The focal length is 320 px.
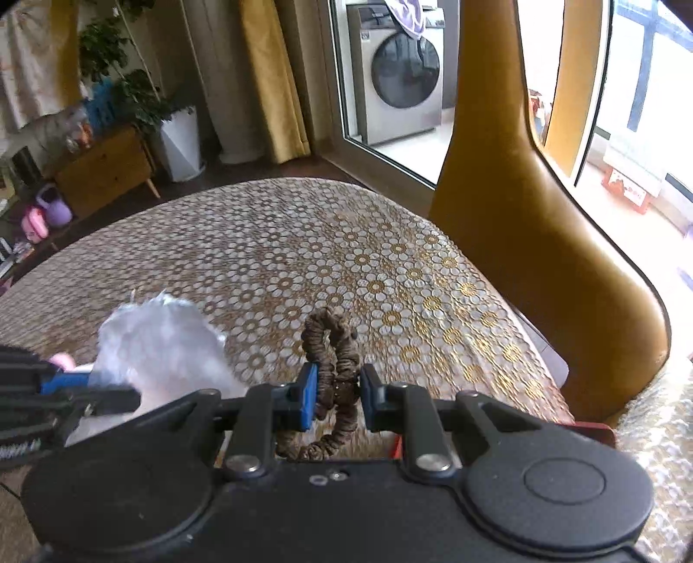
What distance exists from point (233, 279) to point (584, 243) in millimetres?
542

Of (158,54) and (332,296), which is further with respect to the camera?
(158,54)

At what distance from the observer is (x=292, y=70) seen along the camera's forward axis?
1.203 meters

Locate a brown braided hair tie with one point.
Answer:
(329, 338)

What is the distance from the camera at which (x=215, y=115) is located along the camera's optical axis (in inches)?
54.50

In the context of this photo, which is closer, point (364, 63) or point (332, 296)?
point (332, 296)

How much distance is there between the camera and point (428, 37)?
1.255m

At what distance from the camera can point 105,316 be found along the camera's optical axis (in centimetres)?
36.7

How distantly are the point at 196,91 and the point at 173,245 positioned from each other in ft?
4.565

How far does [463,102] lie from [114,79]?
5.460ft

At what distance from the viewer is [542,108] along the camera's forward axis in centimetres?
145.8

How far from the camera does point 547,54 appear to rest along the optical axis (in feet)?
4.357

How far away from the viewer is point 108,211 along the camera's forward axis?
4.483ft

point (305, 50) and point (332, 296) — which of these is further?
point (305, 50)

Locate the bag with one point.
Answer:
(160, 338)

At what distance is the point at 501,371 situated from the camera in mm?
272

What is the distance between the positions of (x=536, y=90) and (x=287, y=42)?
1614 mm

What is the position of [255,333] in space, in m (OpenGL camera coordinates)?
(-0.090, -0.041, -0.329)

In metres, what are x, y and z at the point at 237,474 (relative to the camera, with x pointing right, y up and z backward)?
(-0.021, -0.037, -0.057)
